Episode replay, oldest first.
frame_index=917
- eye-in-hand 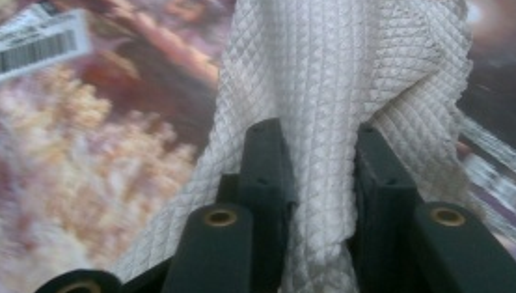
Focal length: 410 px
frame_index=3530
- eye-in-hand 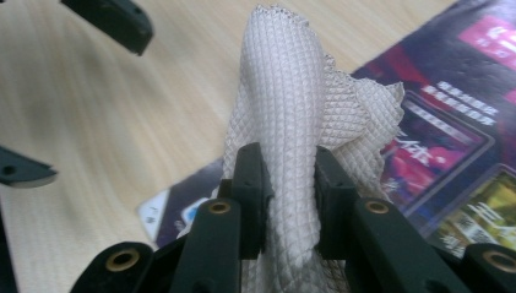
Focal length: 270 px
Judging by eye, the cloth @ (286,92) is 8.3 centimeters from the camera.
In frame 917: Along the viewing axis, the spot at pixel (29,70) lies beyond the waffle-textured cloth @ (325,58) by 5.2 centimeters.
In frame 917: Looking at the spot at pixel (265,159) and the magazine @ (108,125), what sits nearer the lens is the spot at pixel (265,159).
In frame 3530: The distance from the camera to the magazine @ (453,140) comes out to 11.5 centimeters.
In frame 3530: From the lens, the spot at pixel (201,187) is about 11.1 centimeters away.
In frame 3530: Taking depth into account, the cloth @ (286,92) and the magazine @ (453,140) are 8.4 centimeters apart.
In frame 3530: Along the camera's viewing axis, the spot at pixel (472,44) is 13.6 centimeters out.
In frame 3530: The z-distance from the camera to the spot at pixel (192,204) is 10.9 centimeters.
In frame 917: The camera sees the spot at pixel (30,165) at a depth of 12.2 centimeters.
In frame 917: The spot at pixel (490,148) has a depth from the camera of 11.0 centimeters.
